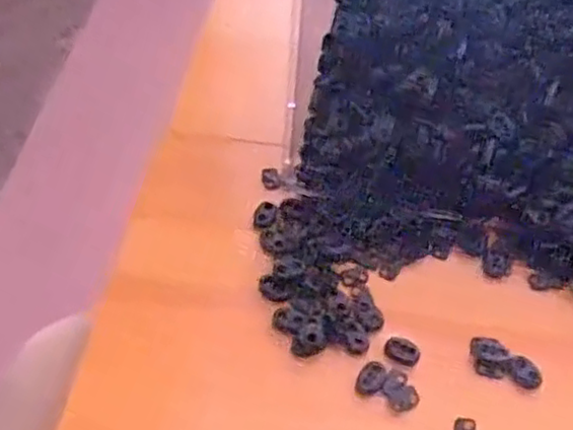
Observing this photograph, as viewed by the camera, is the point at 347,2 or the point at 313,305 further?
the point at 347,2

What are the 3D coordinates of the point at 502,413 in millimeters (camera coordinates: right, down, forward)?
(127, 117, 409)

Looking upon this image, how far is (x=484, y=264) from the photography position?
46.8 centimetres

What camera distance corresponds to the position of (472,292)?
1.502 ft

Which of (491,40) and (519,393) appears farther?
(491,40)

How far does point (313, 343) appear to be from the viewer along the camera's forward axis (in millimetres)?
428

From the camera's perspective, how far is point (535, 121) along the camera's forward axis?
0.473 metres

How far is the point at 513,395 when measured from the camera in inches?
16.41

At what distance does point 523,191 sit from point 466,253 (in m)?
0.058

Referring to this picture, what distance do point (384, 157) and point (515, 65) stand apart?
4.39 inches

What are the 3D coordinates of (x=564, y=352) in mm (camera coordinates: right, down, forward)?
(175, 87, 435)

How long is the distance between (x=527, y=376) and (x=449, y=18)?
24.6cm

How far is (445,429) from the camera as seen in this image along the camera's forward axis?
1.323 ft

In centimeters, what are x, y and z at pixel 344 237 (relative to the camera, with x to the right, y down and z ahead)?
(3.9, 1.5, 47.3)

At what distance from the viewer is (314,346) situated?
1.403ft

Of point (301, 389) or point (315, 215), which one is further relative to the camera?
point (315, 215)

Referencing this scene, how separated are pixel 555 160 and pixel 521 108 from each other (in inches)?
1.68

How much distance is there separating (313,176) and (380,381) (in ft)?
0.480

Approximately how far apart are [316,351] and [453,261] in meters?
0.116

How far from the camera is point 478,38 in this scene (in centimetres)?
48.3

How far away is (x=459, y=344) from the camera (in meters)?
0.436
